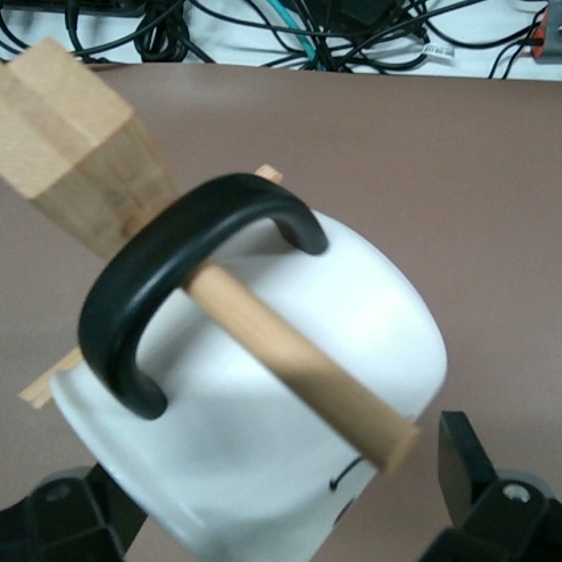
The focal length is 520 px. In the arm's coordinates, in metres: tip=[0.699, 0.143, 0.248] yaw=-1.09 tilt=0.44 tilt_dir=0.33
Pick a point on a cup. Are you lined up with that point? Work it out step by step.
Cup: pixel (225, 410)
Spot straight below the gripper: (303, 443)
Gap right in the picture ≈ -0.018 m
Gap up in the picture ≈ 0.008 m
Picture right, in the arm's axes = (cos(yaw), sin(yaw)) = (cos(-1.09), sin(-1.09)) = (0.462, -0.887)
Picture up, in the arm's axes = (-sin(yaw), cos(yaw)) = (0.887, 0.462)
Move = gap right · picture right + gap up · picture up = -0.018 · (0.462, -0.887) + 0.008 · (0.887, 0.462) = (-0.001, 0.020) m
New position = tip + move = (0.699, 0.143) + (-0.001, 0.020) = (0.698, 0.163) m
Distance to move = √((-0.001)² + 0.020²) = 0.02002 m
Lined up (within 0.02 m)? 0.02002 ≥ 0.02, so no
